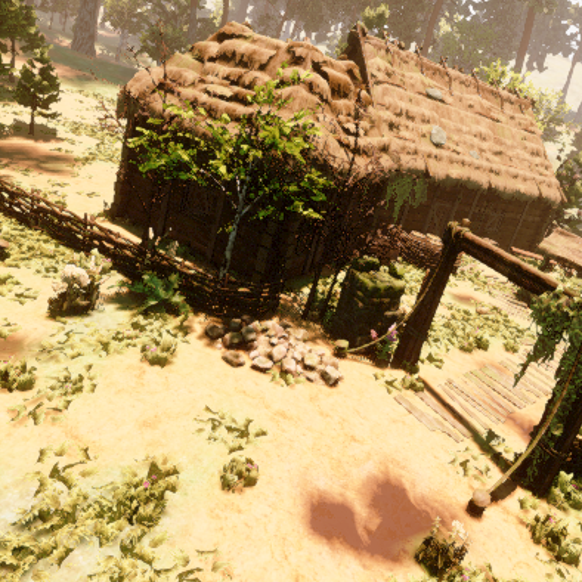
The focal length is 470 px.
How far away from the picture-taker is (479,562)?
6901mm

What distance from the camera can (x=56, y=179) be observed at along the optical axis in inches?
707

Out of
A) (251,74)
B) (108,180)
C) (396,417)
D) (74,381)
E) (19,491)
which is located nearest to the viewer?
(19,491)

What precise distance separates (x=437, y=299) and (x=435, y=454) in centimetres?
332

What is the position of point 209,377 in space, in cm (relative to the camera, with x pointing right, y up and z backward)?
(-143, -154, -919)

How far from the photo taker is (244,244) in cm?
1338

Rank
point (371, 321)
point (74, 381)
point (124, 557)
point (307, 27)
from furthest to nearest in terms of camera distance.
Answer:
point (307, 27)
point (371, 321)
point (74, 381)
point (124, 557)

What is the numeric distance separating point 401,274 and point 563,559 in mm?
6070

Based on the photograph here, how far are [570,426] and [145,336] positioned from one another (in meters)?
7.98

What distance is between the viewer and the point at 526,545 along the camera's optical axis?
7.37m

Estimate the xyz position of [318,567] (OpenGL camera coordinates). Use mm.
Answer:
(400, -3418, -6317)

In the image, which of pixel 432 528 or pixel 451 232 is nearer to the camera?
pixel 432 528

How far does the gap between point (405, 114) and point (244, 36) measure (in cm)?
806

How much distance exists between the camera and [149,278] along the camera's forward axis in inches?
448

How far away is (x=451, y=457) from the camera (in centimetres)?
873

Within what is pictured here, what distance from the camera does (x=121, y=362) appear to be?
905cm

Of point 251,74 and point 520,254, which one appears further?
point 520,254

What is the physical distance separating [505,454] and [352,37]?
657 inches

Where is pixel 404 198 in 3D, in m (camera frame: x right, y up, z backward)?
(4.73, 3.84, -18.80)

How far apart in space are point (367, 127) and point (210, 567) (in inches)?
485

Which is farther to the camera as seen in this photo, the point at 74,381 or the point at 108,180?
the point at 108,180

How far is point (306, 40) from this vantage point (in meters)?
12.7

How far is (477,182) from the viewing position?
19.8m
